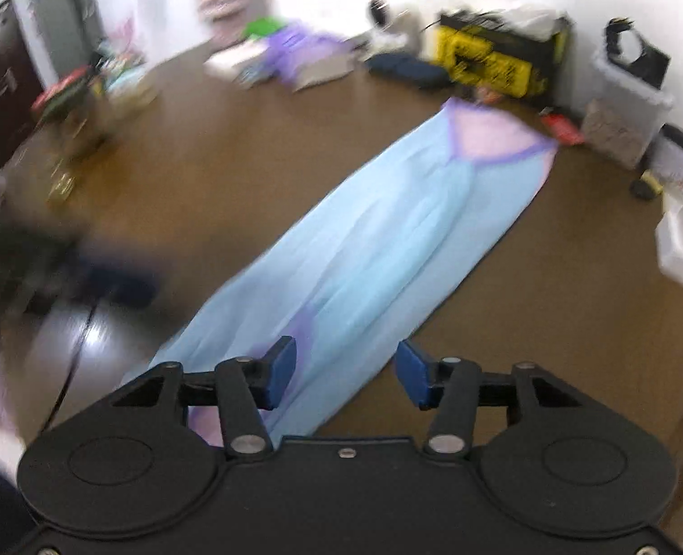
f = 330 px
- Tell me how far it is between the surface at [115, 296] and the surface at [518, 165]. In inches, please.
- 16.8 inches
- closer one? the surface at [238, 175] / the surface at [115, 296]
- That would be the surface at [115, 296].
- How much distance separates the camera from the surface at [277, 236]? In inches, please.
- Roughly 11.4 inches.
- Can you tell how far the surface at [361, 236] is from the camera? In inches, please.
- Close to 10.9 inches.
